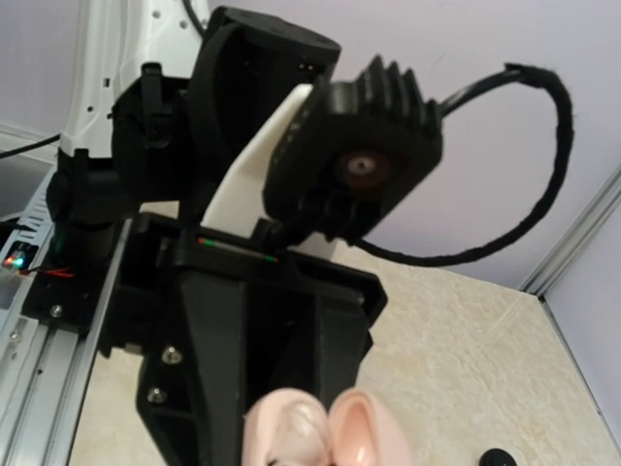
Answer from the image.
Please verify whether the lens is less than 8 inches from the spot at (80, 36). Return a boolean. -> false
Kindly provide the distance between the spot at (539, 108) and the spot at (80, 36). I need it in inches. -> 24.7 inches
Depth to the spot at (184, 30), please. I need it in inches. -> 11.3 inches
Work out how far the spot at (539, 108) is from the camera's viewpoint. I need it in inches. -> 27.3 inches
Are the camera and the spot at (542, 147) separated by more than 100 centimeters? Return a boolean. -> false
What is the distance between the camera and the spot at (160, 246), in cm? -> 16.2 centimeters
